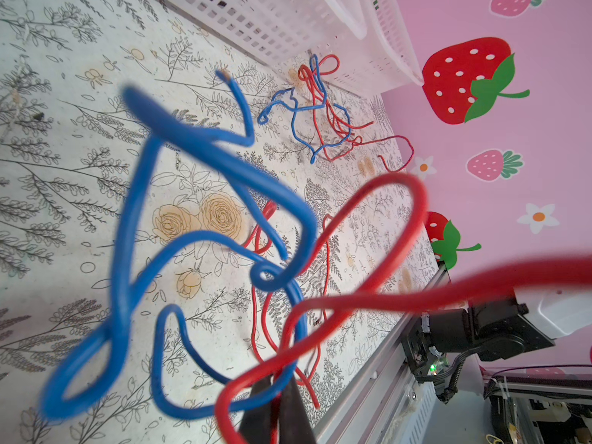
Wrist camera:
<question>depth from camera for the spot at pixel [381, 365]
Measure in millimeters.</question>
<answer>327 millimeters</answer>
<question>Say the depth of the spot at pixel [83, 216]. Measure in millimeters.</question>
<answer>131 millimeters</answer>
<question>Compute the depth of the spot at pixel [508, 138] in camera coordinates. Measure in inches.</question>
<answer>24.2 inches</answer>
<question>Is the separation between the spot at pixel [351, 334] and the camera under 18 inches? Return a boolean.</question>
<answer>True</answer>
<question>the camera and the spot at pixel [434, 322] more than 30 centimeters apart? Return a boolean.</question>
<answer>True</answer>
